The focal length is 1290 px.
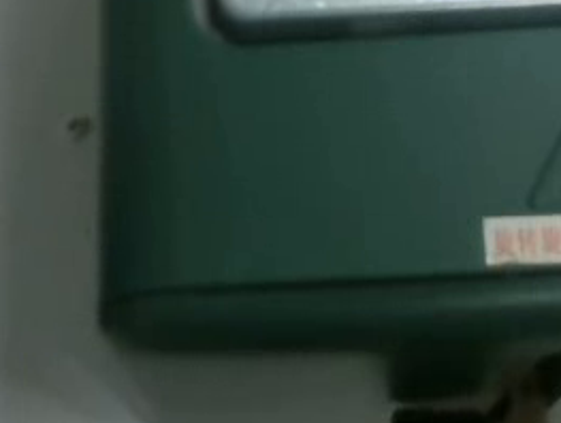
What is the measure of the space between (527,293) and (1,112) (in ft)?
0.671

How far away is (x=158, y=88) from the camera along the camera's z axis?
158mm

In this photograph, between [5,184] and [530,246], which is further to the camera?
[5,184]

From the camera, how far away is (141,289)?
5.97 inches

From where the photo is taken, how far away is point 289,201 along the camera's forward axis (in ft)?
0.503

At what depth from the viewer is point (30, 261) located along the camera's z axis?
315mm

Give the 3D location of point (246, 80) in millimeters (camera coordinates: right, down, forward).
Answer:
(-4, -16, 157)

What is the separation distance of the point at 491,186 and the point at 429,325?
0.018 metres

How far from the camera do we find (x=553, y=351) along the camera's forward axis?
0.160 m

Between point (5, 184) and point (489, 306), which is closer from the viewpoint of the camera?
point (489, 306)

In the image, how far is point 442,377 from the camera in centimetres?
17.6

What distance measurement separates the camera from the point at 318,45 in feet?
0.519

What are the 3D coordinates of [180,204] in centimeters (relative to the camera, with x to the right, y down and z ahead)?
(-1.2, -0.1, 15.3)

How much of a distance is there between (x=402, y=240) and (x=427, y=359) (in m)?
0.020

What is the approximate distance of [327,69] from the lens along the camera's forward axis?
158 mm

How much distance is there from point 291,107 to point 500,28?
27mm

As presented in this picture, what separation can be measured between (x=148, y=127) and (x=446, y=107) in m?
0.036

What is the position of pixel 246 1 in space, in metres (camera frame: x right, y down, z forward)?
(-0.004, -0.026, 0.158)

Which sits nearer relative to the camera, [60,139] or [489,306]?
[489,306]

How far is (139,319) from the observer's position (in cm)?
15.2
